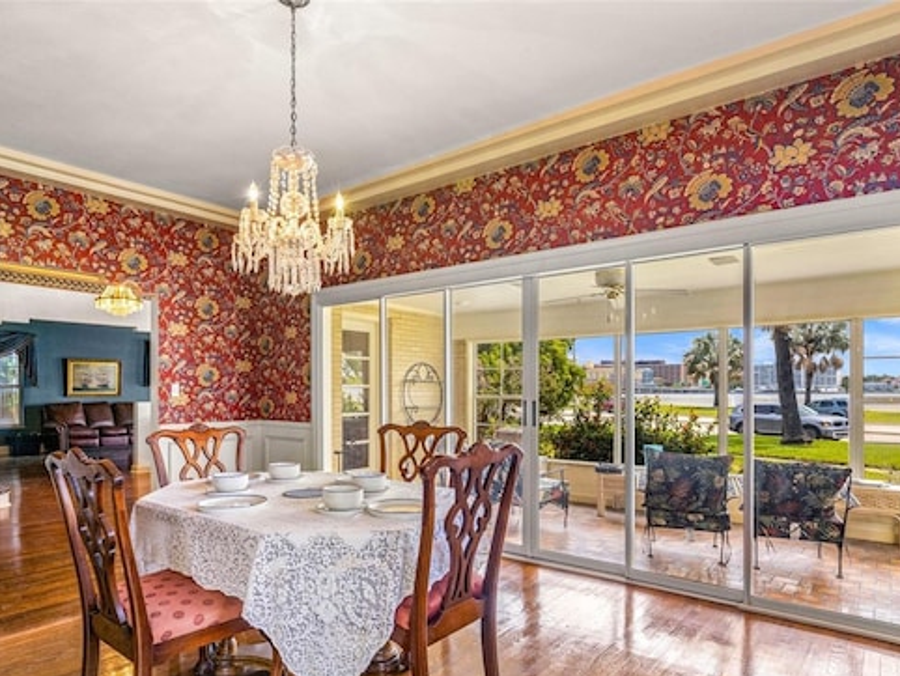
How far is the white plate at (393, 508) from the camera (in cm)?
211.8
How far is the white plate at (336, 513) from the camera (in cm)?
206.1
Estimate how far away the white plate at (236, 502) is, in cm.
216.8
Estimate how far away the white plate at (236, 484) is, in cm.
264.7
